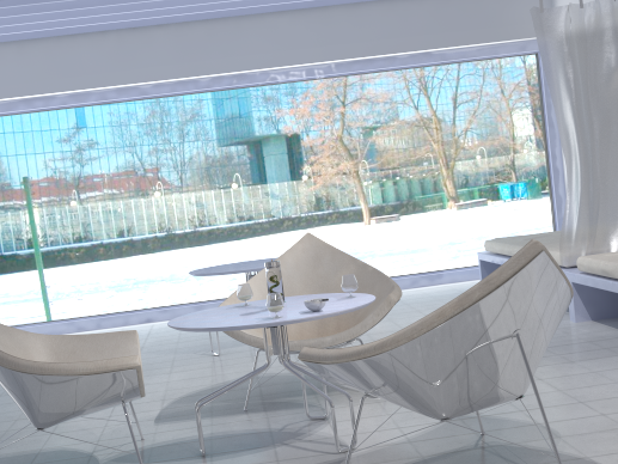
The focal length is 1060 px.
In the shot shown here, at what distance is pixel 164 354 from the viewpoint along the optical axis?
703 centimetres

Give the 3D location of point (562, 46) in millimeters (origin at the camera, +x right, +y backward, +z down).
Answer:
(1476, -6250, -1080)

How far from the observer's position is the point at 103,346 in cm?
453

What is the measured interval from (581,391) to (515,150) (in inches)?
265

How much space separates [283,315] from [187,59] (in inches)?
209

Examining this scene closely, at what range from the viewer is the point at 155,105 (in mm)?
10600

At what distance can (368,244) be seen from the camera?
10.8m

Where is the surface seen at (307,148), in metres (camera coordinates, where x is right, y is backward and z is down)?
(-0.01, -10.75, -0.83)

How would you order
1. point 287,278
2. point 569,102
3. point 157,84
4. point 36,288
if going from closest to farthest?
point 287,278
point 569,102
point 157,84
point 36,288

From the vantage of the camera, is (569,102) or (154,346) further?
(154,346)

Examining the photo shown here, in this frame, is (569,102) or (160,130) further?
(160,130)

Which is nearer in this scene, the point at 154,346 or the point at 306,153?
the point at 154,346

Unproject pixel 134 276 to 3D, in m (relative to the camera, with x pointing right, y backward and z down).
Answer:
(-1.76, -10.64, 0.45)

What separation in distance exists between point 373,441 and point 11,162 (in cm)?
736

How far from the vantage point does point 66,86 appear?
877cm

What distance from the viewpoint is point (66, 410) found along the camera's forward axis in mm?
3890

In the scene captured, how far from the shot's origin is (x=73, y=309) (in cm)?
1059

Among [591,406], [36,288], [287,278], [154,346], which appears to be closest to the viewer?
[591,406]

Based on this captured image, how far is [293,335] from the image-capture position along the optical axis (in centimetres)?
523

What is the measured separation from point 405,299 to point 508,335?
17.1ft

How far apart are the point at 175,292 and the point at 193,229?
665 millimetres

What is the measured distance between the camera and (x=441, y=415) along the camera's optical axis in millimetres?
3322

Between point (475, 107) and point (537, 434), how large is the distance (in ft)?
24.2
